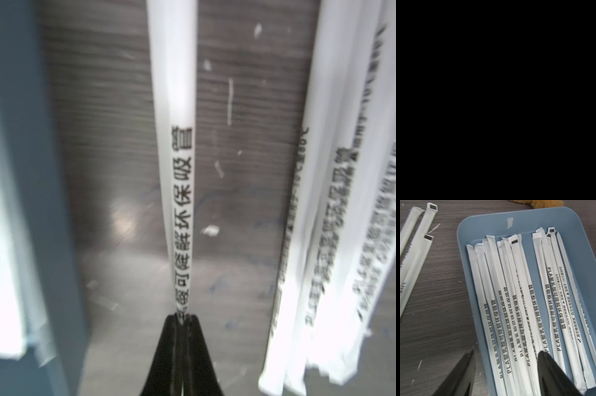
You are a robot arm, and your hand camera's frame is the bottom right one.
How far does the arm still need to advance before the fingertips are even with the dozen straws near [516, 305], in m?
0.092 m
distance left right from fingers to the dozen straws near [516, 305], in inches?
right: 0.7 in
